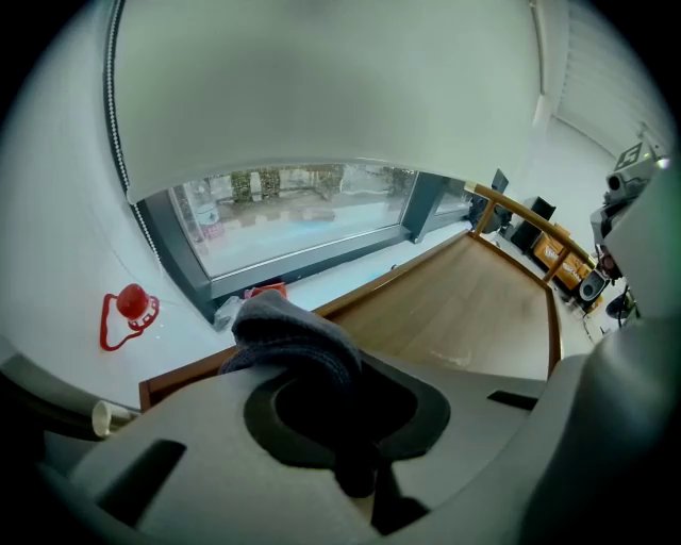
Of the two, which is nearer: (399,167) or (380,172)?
(399,167)

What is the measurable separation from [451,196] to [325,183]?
1.08 meters

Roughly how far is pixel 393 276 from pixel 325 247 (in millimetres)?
428

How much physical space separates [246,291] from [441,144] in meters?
0.71

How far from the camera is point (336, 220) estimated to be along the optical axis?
0.64m

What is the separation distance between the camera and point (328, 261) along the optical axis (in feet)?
1.85

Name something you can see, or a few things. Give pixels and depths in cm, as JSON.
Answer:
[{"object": "cloth", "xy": [293, 336], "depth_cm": 7.9}]

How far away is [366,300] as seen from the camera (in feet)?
0.58

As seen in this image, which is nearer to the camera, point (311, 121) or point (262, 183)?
point (311, 121)

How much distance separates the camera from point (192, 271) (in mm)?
304

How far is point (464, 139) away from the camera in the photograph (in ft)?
1.29

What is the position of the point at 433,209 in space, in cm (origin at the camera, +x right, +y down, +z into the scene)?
(43.5, -28.5, 66.4)

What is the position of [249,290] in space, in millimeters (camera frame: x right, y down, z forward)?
(-264, 58, 428)

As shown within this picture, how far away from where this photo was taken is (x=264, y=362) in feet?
0.24

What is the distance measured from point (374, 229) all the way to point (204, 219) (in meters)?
0.66

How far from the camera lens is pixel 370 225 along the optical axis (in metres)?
0.73

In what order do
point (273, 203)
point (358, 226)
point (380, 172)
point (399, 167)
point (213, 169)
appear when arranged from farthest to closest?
point (358, 226), point (380, 172), point (273, 203), point (399, 167), point (213, 169)

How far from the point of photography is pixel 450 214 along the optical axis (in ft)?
3.45
